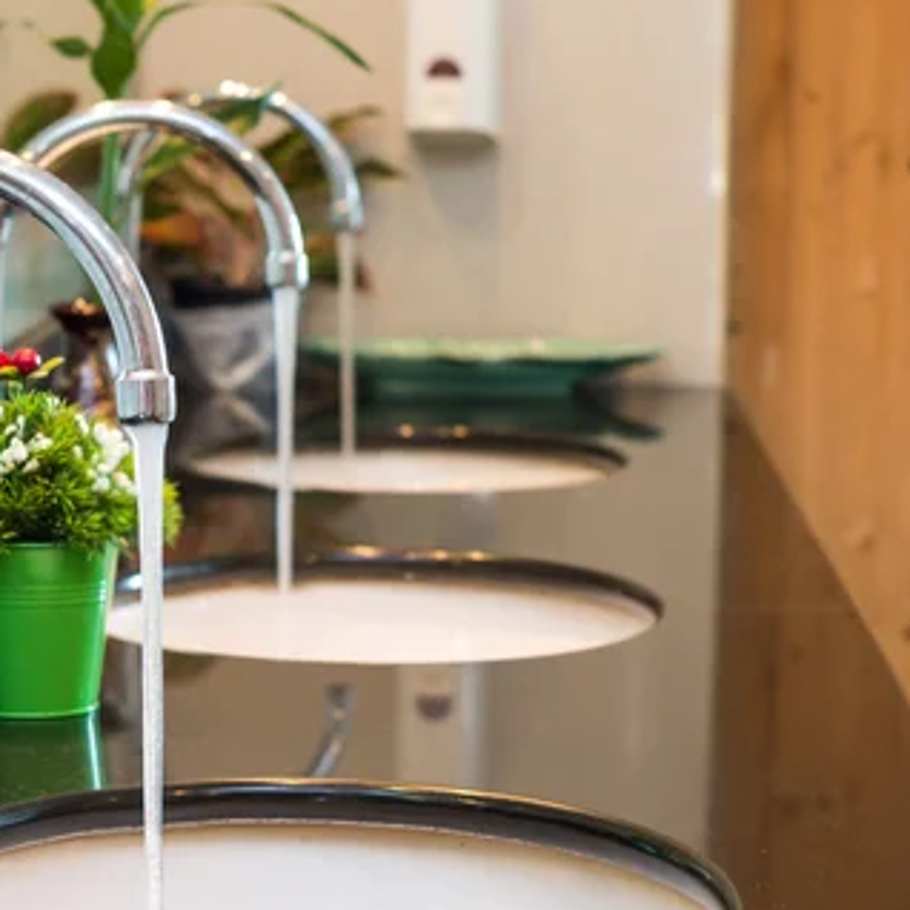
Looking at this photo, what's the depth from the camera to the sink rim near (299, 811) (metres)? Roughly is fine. It's roughly 1.8 m from the lens.
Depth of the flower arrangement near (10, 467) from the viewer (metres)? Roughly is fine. 1.9 m, roughly.
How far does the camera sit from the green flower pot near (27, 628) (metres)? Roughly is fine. About 1.9 m.
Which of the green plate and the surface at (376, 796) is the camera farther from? The green plate.
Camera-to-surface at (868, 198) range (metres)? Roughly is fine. Maybe 3.7 m.
